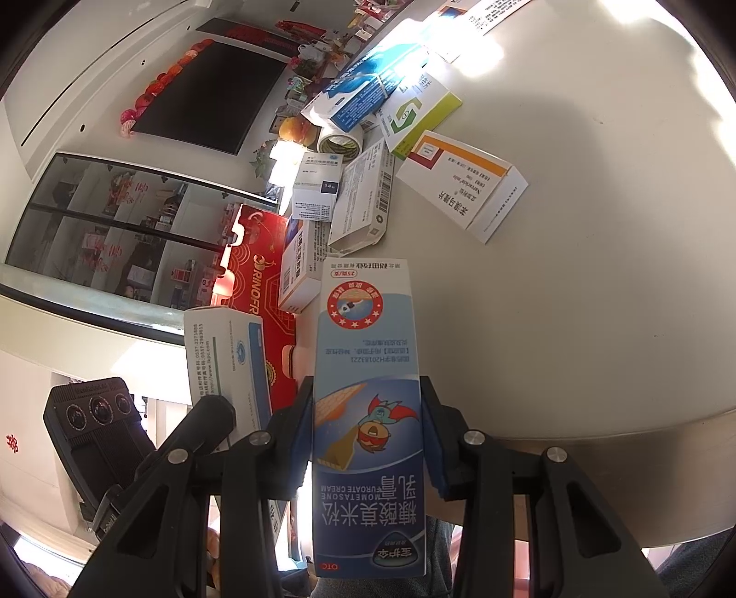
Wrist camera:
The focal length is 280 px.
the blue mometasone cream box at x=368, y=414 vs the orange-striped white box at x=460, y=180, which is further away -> Of the blue mometasone cream box at x=368, y=414 and the orange-striped white box at x=460, y=180, the more distant from the viewpoint is the orange-striped white box.
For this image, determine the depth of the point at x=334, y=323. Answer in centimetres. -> The point at x=334, y=323 is at a depth of 11.6 centimetres.
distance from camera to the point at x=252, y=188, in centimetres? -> The z-distance from the camera to the point at x=252, y=188 is 201.7 centimetres.
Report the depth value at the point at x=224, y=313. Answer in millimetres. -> The z-distance from the camera to the point at x=224, y=313 is 110 millimetres.
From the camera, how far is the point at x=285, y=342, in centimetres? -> The estimated depth of the point at x=285, y=342 from the camera is 30.5 centimetres.
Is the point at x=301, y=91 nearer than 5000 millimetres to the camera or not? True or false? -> true
